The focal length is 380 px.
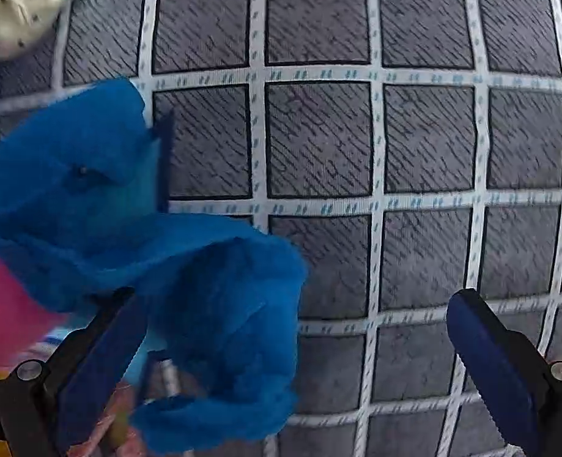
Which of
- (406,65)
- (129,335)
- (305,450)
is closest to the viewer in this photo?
(129,335)

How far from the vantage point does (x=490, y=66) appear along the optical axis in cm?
12.2

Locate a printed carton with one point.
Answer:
(108, 451)

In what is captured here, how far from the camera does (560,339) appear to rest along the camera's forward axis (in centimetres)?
14.4

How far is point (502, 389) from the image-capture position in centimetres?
7.1

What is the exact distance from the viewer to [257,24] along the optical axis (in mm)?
124

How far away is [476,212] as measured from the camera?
0.442 feet

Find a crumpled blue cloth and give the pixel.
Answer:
(146, 237)

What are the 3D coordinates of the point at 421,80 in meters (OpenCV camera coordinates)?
(0.052, -0.054, 0.126)

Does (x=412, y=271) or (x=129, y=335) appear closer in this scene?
(x=129, y=335)

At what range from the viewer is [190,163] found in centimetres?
13.7

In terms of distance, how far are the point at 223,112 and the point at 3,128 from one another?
0.356 feet

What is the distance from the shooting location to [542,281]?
139 mm

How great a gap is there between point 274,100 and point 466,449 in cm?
19.9

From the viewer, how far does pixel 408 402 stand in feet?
0.51

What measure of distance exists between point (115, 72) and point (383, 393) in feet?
0.58

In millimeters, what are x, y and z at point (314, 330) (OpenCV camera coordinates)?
(13, 41, 148)

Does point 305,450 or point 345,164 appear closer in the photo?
point 345,164

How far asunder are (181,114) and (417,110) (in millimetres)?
88
